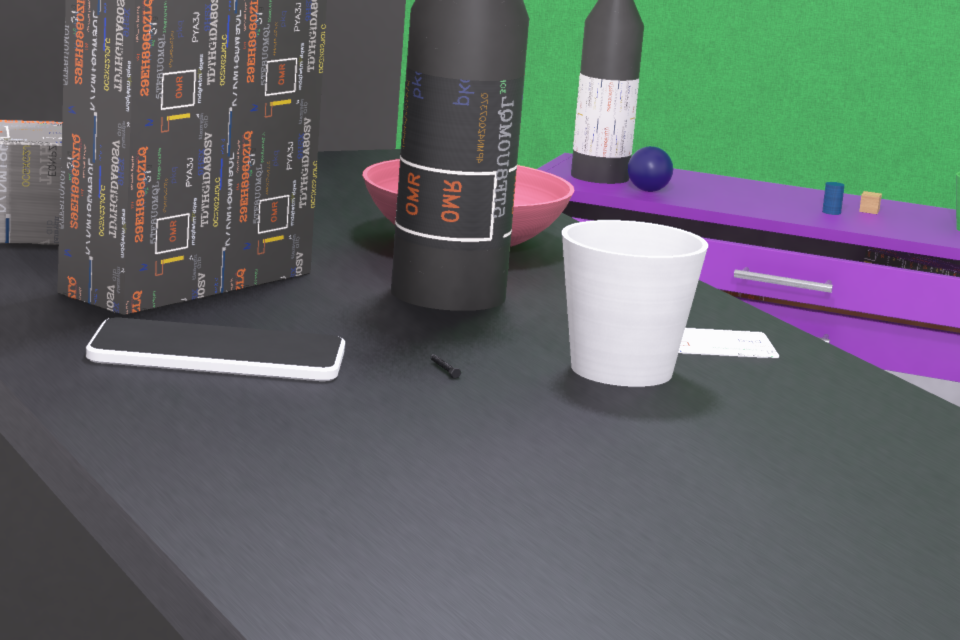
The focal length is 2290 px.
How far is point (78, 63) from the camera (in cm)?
139.1
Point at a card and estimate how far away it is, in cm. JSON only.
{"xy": [726, 343], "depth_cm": 144.7}
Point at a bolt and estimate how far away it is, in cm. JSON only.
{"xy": [446, 366], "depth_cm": 134.2}
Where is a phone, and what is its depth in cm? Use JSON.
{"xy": [217, 349], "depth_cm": 132.5}
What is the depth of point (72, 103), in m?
1.40
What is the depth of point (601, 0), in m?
3.35
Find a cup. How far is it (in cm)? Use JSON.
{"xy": [628, 298], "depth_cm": 132.3}
